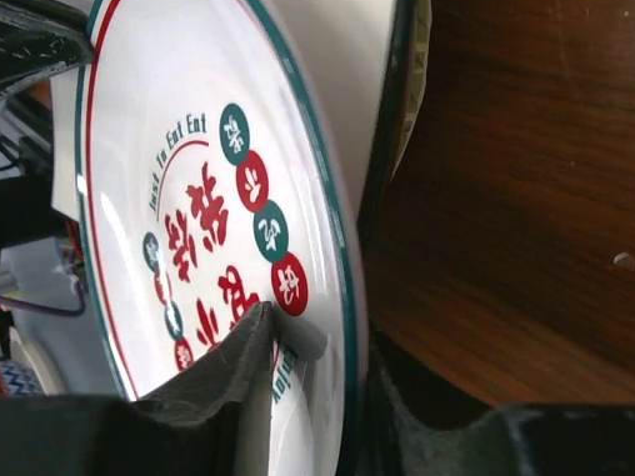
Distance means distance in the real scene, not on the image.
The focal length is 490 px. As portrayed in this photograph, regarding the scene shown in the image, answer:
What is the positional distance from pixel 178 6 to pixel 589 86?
12.3 centimetres

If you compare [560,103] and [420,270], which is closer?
[560,103]

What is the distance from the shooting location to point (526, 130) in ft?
0.51

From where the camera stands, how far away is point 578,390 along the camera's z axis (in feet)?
0.55

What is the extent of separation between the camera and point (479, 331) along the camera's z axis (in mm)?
189

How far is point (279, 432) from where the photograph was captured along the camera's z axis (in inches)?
5.83

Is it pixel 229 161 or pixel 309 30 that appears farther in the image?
pixel 229 161

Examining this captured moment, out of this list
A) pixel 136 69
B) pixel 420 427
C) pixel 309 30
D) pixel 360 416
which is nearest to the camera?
pixel 420 427

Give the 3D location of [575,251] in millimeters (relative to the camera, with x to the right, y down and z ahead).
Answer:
(82, 4, 155)

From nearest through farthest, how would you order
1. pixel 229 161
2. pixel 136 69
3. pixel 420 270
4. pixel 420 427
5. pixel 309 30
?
pixel 420 427, pixel 309 30, pixel 229 161, pixel 136 69, pixel 420 270

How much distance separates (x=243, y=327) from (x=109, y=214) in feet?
0.47

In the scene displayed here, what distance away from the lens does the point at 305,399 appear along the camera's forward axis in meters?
0.13

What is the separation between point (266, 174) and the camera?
0.14m

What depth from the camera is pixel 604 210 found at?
0.15 meters

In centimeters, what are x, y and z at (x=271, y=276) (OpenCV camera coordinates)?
(-1.3, 1.1, 14.3)

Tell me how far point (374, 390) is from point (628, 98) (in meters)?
0.11

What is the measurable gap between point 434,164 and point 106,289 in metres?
0.16

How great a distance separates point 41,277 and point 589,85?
0.66 metres

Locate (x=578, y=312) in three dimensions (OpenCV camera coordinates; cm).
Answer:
(8.6, 2.5, 16.0)

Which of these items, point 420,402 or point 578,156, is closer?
point 420,402

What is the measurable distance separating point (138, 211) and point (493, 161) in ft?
0.49

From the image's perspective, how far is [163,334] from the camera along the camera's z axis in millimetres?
212

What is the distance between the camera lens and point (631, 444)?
3.2 cm
